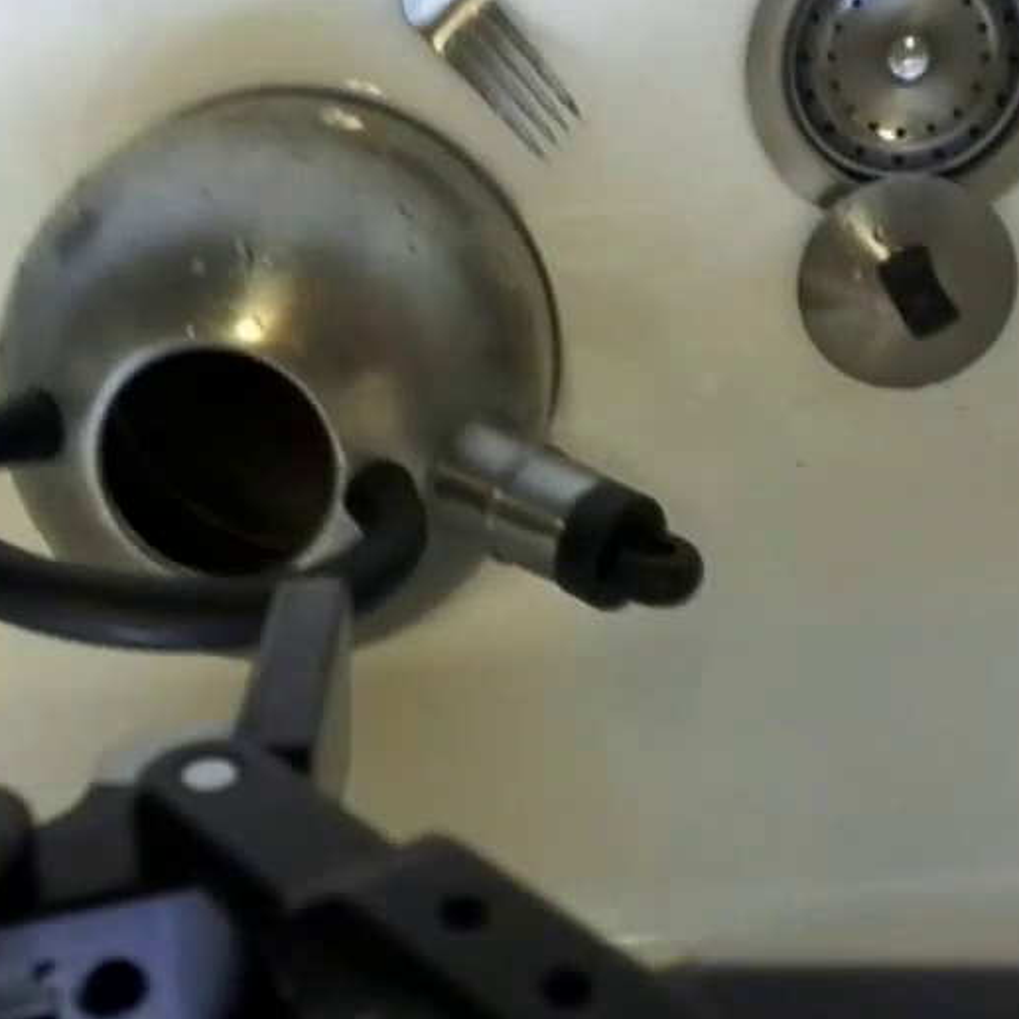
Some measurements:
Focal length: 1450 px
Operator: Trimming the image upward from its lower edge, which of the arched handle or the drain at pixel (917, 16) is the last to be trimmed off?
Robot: The drain.
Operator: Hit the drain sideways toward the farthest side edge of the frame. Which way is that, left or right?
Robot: Left.
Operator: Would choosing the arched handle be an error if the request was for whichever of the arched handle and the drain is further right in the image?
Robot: Yes.
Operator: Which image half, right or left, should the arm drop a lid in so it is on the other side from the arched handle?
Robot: Right.
